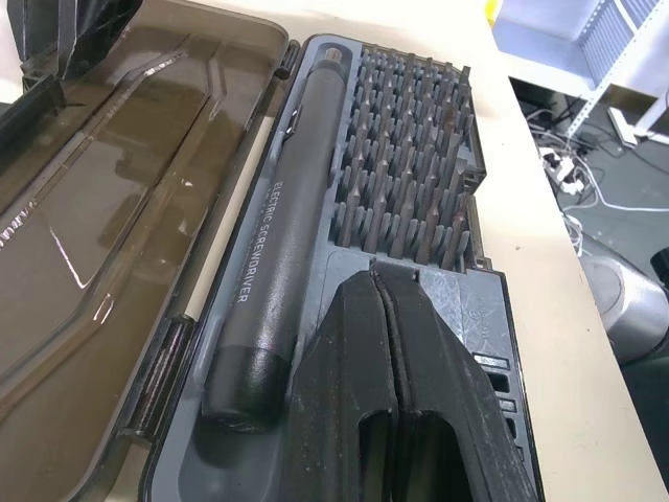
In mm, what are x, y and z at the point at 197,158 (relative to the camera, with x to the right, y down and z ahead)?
(-47, -33, 143)

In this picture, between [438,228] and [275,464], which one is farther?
[438,228]

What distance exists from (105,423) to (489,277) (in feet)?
0.340

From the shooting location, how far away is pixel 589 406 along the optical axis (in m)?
0.117

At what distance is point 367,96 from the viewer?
16.8 centimetres

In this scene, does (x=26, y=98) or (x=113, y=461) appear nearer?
(x=113, y=461)

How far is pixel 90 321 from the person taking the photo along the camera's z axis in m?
0.101

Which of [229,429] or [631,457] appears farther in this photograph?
[631,457]

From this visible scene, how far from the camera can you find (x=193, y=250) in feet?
0.375

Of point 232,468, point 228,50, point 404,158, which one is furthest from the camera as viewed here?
point 228,50

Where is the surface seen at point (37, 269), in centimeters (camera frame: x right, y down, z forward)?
(-7.6, 0.4, 10.5)

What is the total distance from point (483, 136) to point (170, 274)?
0.155 meters

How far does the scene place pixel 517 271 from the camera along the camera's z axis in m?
0.143

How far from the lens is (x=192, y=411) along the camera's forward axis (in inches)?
3.34

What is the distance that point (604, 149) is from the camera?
4.376 feet

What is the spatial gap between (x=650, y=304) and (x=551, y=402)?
262 millimetres

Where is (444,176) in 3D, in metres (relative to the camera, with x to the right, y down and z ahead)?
(0.039, -0.027, 0.145)

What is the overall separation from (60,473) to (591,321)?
6.09 inches

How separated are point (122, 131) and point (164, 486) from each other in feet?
0.385

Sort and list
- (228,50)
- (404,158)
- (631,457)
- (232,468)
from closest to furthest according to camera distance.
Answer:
(232,468)
(631,457)
(404,158)
(228,50)

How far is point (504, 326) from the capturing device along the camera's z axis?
0.109 m

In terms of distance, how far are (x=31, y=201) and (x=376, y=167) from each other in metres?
0.104

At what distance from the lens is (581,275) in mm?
152
